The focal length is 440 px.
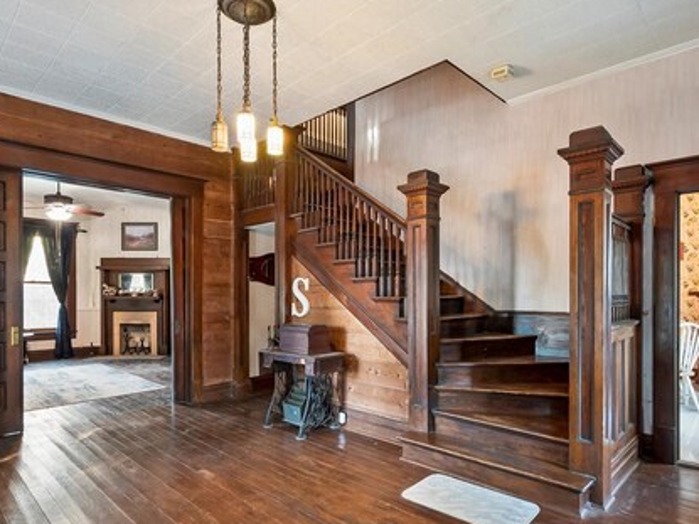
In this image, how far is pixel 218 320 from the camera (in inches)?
211

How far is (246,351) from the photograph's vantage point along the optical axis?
5591 mm

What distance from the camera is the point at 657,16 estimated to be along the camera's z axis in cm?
304

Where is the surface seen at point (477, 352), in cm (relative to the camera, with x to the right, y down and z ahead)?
(112, 81, 380)

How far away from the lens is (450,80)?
495 cm

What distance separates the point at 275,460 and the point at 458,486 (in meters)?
1.41

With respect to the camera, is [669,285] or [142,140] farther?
[142,140]

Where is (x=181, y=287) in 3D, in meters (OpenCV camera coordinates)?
(-1.98, 0.32, 5.20)

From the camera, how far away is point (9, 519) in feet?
8.01

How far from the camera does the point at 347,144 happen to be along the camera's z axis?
6354 millimetres

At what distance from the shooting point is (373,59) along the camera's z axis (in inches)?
145

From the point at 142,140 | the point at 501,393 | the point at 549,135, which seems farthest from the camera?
the point at 142,140

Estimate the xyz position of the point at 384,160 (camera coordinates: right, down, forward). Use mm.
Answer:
(449, -1254, 5708)

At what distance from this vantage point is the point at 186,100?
435 centimetres

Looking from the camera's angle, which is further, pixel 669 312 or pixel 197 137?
pixel 197 137

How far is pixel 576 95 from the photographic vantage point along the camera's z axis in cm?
389

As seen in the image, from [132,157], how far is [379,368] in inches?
134

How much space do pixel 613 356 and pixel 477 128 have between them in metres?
2.73

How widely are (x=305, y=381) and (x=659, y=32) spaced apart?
395 cm

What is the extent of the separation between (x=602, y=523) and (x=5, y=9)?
4847 mm

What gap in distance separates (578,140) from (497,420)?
1915mm

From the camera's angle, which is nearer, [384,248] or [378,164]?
[384,248]

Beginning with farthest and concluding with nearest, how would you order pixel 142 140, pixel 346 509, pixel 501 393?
1. pixel 142 140
2. pixel 501 393
3. pixel 346 509
